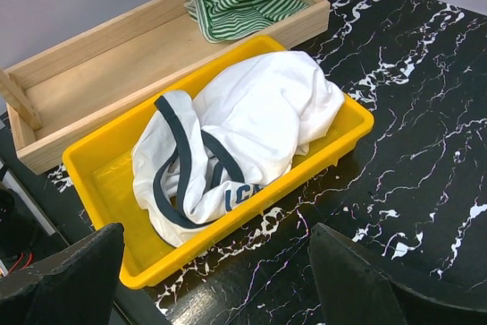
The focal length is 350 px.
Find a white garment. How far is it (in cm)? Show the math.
Pixel: (208, 151)
Edge pixels: (135, 195), (319, 68)
Size in the image = √((319 - 135)² + (195 - 68)²) = 224 px
Real size ≈ 29.8 cm
Depth = focal length × real size / size in the image = 350 × 29.8 / 224 = 46.6 cm
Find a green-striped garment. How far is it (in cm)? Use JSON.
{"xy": [242, 1], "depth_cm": 63.7}
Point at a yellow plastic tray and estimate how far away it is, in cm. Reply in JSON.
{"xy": [97, 162], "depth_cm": 54.2}
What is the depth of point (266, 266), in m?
0.437
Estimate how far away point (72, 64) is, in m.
0.693
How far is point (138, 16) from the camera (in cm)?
68.5
